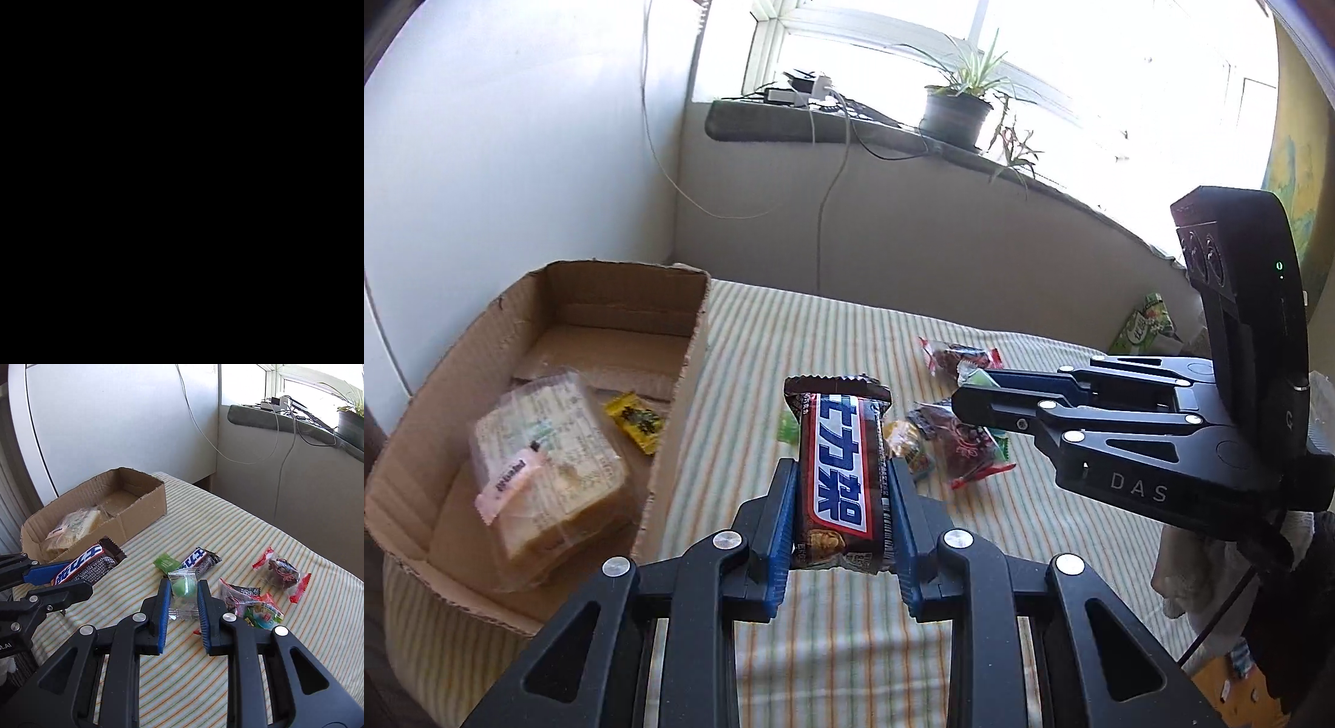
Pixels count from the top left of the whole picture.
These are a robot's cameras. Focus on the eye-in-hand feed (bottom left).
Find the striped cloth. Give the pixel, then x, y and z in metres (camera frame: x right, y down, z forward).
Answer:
(236, 520), at (0.097, -0.045, 0.295)

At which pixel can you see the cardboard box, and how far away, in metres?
(141,508), 0.252 metres

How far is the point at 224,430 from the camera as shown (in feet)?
1.795

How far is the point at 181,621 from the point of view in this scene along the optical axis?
7.33 inches

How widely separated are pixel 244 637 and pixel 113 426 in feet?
1.475

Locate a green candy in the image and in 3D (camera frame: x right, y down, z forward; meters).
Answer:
(184, 587), at (0.002, 0.028, 0.114)

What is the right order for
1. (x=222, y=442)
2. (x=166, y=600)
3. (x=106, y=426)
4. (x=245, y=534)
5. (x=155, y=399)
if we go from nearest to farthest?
1. (x=166, y=600)
2. (x=245, y=534)
3. (x=106, y=426)
4. (x=155, y=399)
5. (x=222, y=442)

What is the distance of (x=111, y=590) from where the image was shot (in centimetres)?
21.1

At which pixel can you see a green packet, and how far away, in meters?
[165,562], 0.233 meters

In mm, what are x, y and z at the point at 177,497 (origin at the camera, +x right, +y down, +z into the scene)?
(-10, -101, 352)

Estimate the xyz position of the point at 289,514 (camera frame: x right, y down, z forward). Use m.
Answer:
(0.401, -0.115, 0.545)

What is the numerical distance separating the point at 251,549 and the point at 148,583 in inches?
6.37

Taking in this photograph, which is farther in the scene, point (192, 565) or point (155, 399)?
point (155, 399)

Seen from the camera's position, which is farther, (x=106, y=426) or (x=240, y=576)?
(x=106, y=426)

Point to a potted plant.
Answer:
(353, 425)

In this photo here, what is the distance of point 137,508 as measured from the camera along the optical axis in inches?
9.71

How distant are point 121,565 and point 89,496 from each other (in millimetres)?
197

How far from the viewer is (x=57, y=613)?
7.12 inches

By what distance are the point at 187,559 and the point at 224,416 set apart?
1.982 ft

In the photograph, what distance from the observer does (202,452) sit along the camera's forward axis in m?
0.586

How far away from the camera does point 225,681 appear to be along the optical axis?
136mm

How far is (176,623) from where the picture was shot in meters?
0.186
